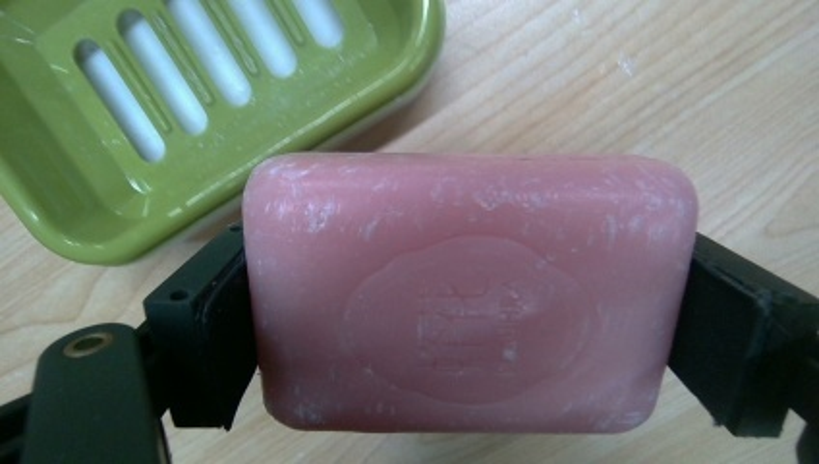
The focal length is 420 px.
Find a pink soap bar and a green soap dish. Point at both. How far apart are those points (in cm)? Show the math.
Pink soap bar: at (468, 277), depth ~ 6.3 cm
Green soap dish: at (161, 91), depth ~ 13.5 cm
Difference in the image plane ~ 10.4 cm
Depth difference = 13.5 - 6.3 = 7.2 cm
Distance = sqrt(difference in the image plane**2 + depth difference**2) = sqrt(10.4**2 + 7.2**2) = 12.6 cm
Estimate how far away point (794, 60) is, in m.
0.138
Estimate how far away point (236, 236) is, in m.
0.082
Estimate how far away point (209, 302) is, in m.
0.064
